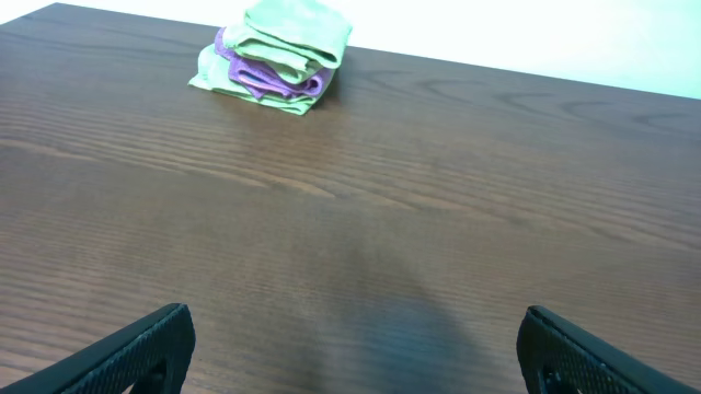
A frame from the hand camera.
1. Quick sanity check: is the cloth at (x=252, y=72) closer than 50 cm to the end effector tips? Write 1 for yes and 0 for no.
1
